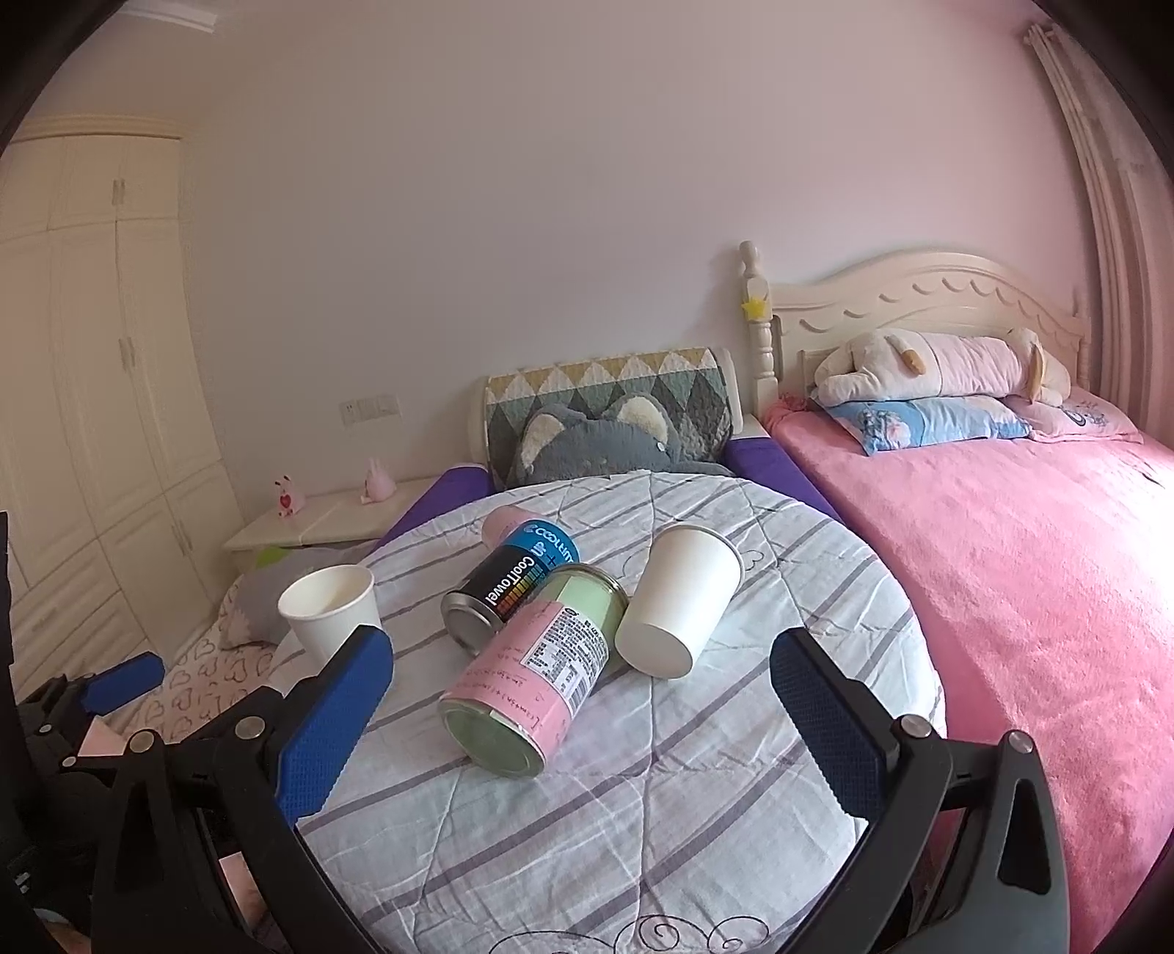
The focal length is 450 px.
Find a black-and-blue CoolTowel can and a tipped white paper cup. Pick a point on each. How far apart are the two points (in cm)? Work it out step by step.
Black-and-blue CoolTowel can: at (513, 579), depth ≈ 32.6 cm
Tipped white paper cup: at (679, 597), depth ≈ 27.0 cm
Difference in the image plane ≈ 10.9 cm
Depth difference = 32.6 - 27.0 = 5.6 cm
Distance = √(difference in the image plane² + depth difference²) = √(10.9² + 5.6²) = 12.3 cm
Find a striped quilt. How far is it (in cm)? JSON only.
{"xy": [661, 829], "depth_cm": 17.7}
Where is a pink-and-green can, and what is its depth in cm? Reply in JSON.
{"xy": [532, 672], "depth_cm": 22.4}
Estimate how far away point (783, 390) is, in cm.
126.4
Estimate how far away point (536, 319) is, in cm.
130.9
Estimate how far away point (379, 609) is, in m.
0.402
